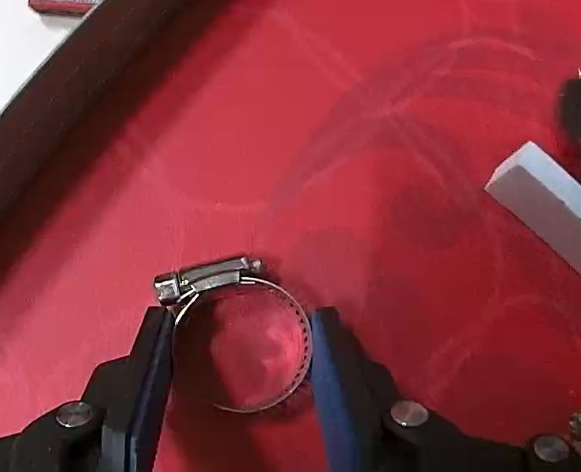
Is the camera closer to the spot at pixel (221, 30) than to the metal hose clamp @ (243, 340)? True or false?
False
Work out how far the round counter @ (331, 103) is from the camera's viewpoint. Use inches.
5.8 in.
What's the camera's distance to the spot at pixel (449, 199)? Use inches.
I'd estimate 5.7 in.
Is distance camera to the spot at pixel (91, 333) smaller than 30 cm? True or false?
True
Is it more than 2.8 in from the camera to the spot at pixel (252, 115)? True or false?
True
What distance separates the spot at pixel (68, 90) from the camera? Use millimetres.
121 mm, roughly.
